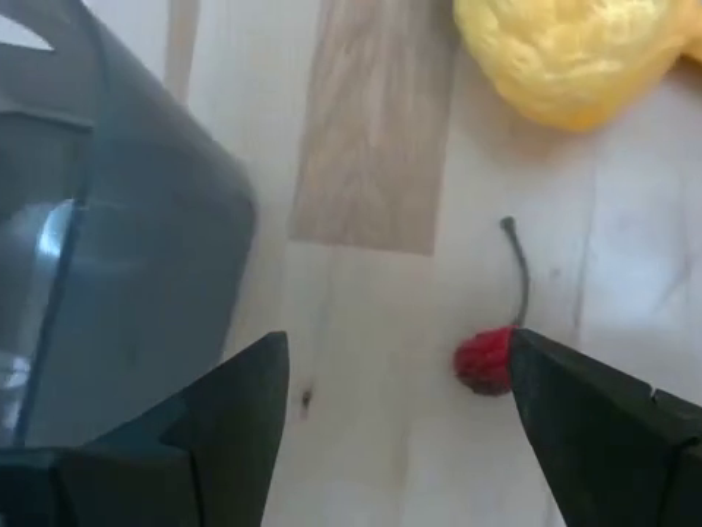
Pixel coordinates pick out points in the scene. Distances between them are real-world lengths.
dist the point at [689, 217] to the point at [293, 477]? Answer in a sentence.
As the crow flies, the point at [689, 217] to the point at [293, 477] is 5.5 in.

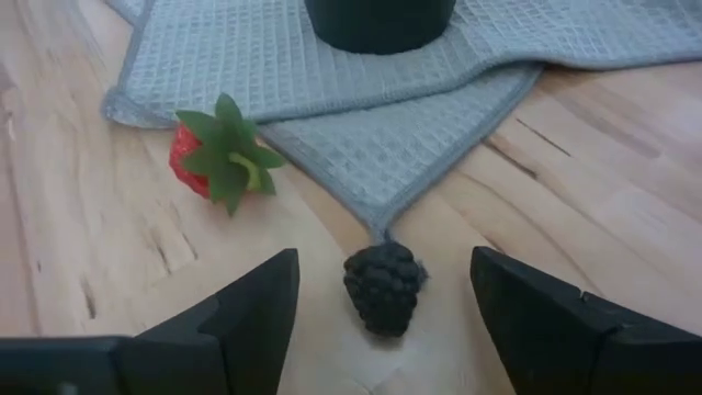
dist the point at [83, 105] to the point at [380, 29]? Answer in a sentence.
As the crow flies, the point at [83, 105] to the point at [380, 29] is 6.1 in.

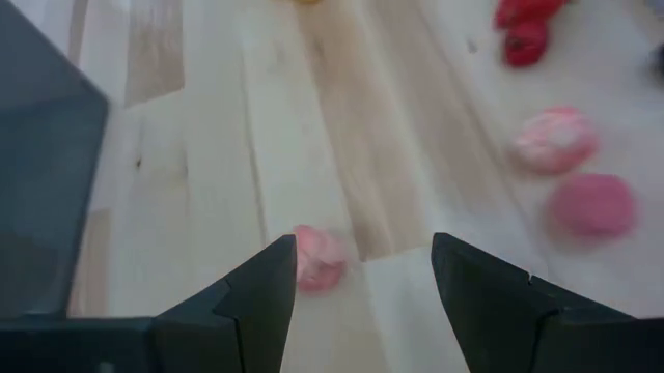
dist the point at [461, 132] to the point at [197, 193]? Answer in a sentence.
As the crow flies, the point at [461, 132] to the point at [197, 193] is 5.9 in.

